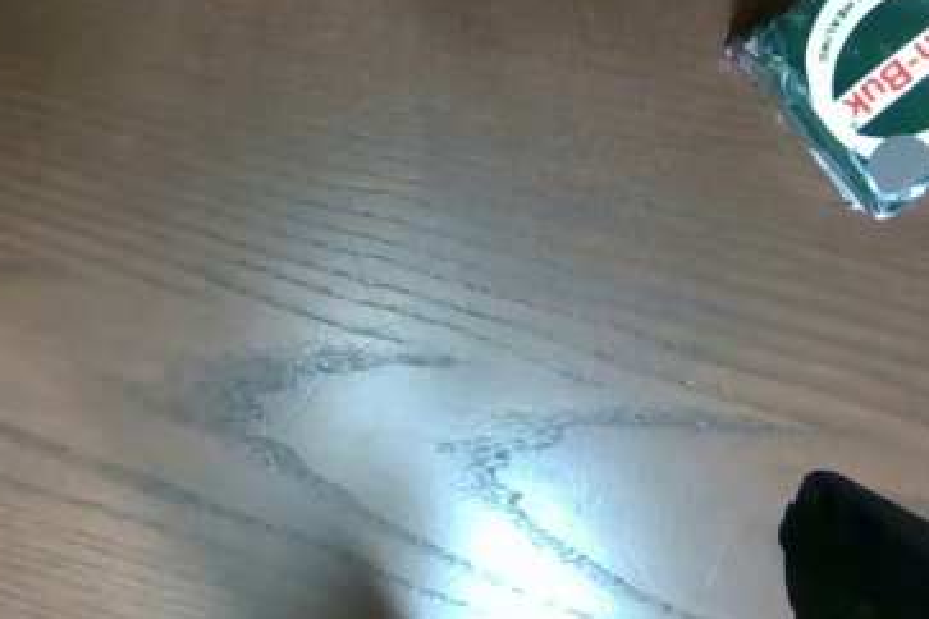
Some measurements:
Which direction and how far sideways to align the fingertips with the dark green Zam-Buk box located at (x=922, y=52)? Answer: Right 0.144 meters
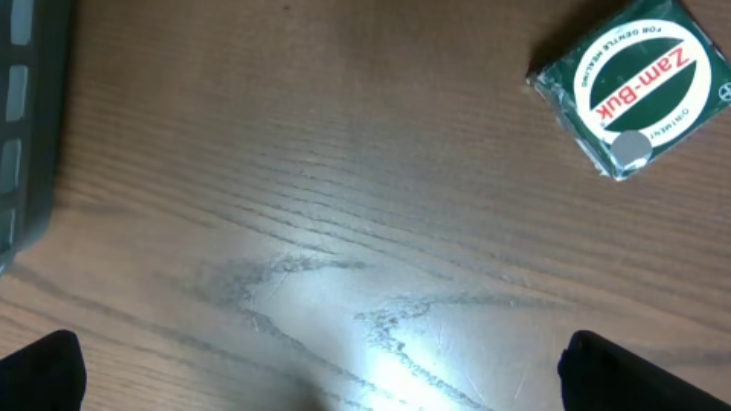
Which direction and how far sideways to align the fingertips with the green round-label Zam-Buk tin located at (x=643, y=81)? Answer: Right 0.143 meters
